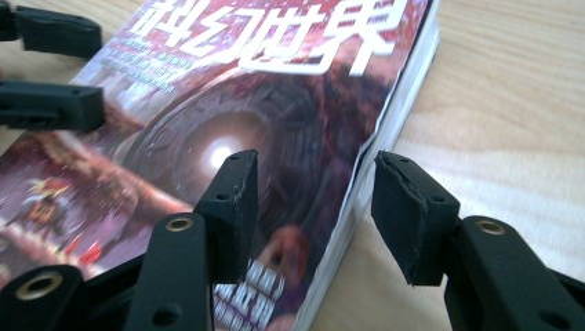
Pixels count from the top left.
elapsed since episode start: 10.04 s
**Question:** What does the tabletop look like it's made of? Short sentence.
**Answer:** The tabletop looks like it's made of light wood or a wood-grain laminate.

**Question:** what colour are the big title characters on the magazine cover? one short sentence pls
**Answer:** The big title characters are white.

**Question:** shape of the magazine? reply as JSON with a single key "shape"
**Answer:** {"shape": "rectangular"}

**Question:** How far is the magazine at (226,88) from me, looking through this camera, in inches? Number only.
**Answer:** 6.1

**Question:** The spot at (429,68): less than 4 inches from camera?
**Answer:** No

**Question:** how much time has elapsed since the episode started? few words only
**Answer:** 10.04 s

